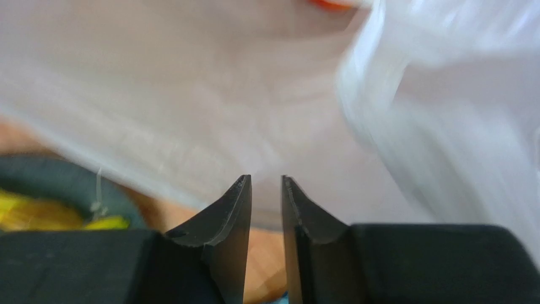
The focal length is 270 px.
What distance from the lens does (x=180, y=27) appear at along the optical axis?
26.1cm

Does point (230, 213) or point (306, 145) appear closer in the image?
point (230, 213)

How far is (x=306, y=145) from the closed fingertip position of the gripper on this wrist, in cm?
14.2

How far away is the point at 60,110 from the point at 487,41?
0.399 m

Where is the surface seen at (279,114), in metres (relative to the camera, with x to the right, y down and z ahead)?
(0.013, -0.038, 0.282)

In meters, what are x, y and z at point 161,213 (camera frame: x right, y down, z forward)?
(-0.104, 0.062, 0.269)

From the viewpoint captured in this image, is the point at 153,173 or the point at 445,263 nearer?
the point at 445,263

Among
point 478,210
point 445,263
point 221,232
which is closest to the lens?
point 445,263

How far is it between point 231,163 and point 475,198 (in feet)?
0.752

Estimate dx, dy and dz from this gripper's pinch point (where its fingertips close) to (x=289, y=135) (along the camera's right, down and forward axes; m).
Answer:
(0.024, -0.034, 0.134)

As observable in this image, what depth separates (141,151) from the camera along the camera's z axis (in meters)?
0.266

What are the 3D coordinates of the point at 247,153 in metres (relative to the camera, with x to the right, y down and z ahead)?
(-0.020, 0.003, 0.281)

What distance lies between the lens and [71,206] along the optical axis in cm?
25.2

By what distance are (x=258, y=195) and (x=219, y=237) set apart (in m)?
0.219

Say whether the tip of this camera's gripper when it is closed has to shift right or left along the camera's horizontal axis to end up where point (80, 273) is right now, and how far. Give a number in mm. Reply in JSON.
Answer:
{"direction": "left", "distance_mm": 21}

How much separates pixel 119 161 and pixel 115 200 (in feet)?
0.122

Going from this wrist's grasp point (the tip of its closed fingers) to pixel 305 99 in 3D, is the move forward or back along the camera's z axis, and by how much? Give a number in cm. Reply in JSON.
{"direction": "forward", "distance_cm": 13.4}

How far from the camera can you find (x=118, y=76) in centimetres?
25.7

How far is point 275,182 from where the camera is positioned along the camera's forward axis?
0.937 feet

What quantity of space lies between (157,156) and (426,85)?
0.877 feet

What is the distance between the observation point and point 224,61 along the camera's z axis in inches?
10.63

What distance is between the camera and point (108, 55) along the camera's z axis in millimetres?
254

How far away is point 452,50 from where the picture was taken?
0.819 ft

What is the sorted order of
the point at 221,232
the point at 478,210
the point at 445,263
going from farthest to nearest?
1. the point at 478,210
2. the point at 221,232
3. the point at 445,263

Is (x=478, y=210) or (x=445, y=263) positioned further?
(x=478, y=210)

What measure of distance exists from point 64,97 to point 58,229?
0.120 m

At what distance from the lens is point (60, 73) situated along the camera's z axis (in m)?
0.250
